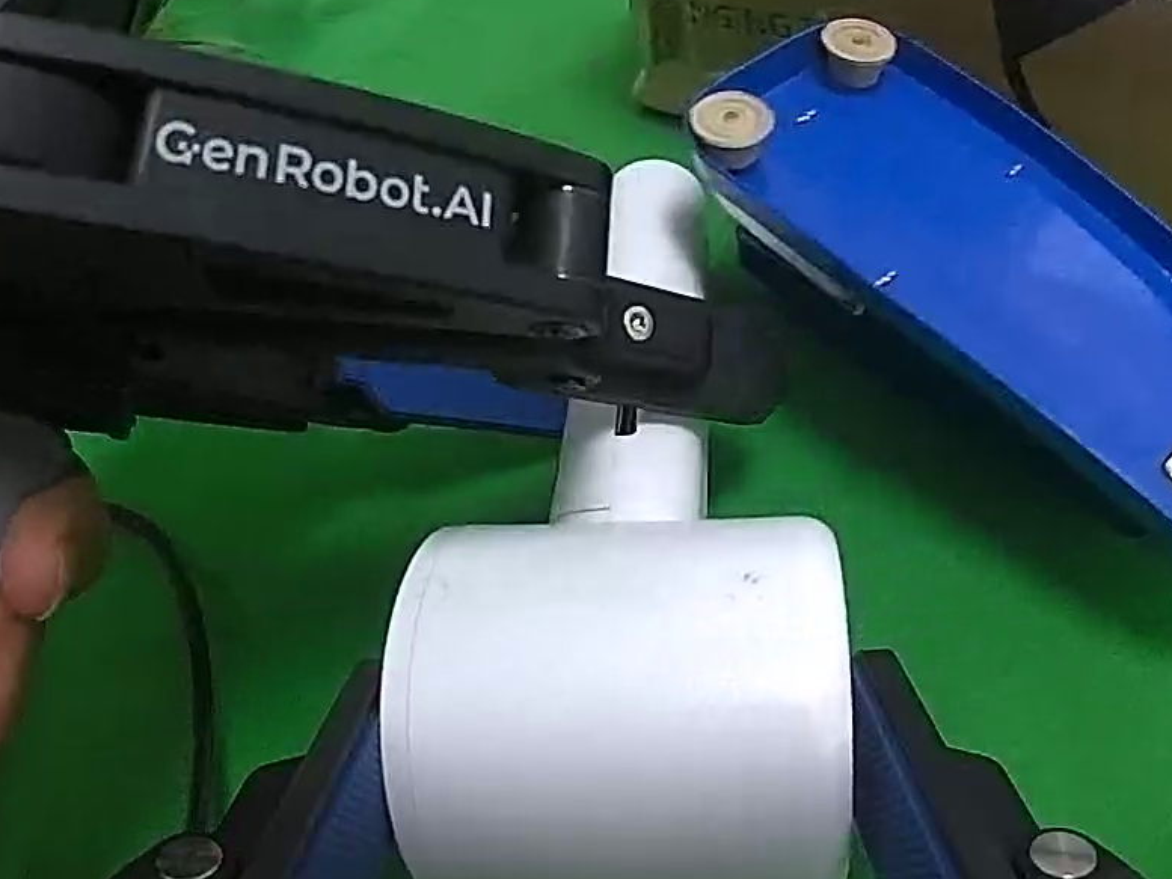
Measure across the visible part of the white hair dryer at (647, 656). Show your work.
Real size: about 5.5 cm
Edge pixels: (385, 656), (848, 656)
Size in the image = 848 - 385 = 463 px
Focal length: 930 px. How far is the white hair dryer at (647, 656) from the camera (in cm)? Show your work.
Depth = focal length * real size / size in the image = 930 * 5.5 / 463 = 11.0 cm
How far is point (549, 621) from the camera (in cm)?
10.9
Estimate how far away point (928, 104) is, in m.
0.17
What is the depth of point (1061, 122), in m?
0.19
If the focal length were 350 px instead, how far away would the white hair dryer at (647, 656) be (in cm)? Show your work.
Depth = focal length * real size / size in the image = 350 * 5.5 / 463 = 4.2 cm
